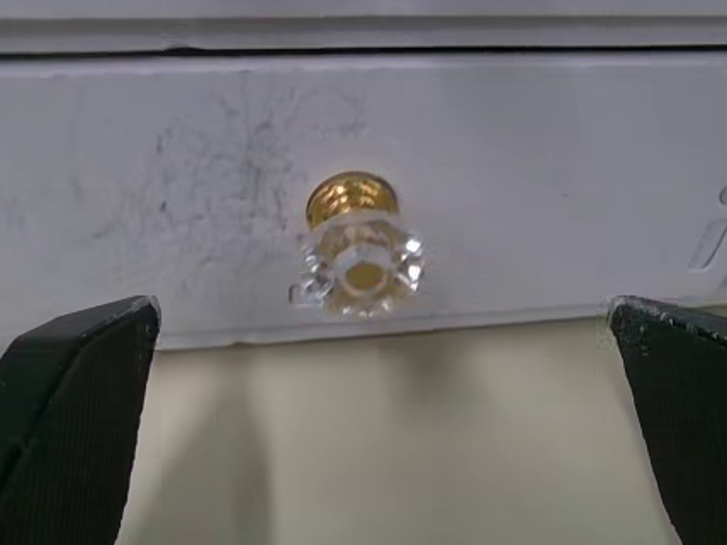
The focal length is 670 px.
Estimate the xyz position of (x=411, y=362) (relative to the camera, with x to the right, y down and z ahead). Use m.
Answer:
(0.009, 0.018, 0.133)

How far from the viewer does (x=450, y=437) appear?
12.0 cm

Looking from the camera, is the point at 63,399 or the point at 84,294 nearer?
the point at 63,399

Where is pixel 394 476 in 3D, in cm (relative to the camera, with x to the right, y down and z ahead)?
(0.5, 3.5, 11.4)

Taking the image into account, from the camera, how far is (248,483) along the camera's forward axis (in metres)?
0.111

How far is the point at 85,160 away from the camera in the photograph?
9.2 centimetres

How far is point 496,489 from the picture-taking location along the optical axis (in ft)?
0.366

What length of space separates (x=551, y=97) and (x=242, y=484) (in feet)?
0.258

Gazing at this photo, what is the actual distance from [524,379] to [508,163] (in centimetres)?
4.6

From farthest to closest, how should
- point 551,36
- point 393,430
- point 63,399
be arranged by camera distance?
point 393,430, point 551,36, point 63,399

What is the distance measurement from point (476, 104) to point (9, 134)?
2.60 inches

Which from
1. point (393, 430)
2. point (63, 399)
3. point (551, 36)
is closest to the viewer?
point (63, 399)

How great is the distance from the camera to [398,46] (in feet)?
0.306

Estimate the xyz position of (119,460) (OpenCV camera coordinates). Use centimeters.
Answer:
(-3.1, 2.4, 8.3)

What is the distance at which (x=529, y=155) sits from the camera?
10.6 cm

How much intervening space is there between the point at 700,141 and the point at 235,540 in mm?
98

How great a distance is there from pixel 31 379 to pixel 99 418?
0.012m

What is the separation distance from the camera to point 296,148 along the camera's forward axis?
0.320 ft

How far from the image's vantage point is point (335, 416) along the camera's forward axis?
4.81 inches

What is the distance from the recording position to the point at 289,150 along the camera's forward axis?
0.098m

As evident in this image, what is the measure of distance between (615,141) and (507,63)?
25 mm

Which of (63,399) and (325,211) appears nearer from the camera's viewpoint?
(63,399)

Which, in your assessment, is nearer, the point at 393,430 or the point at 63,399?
the point at 63,399
